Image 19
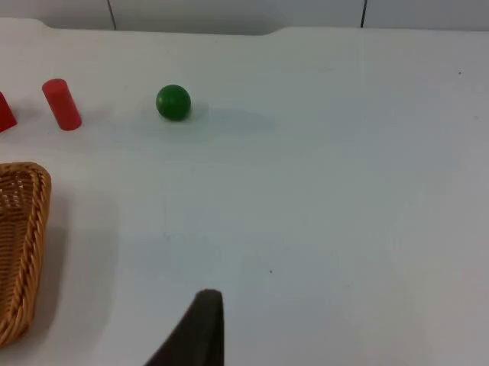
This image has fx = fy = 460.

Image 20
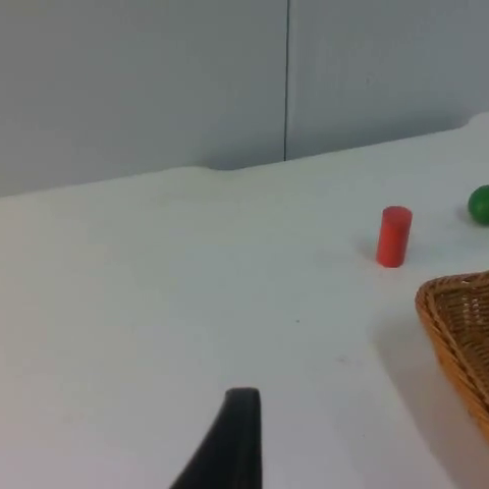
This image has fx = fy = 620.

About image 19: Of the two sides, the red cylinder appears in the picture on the left.
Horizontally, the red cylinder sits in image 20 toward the right.
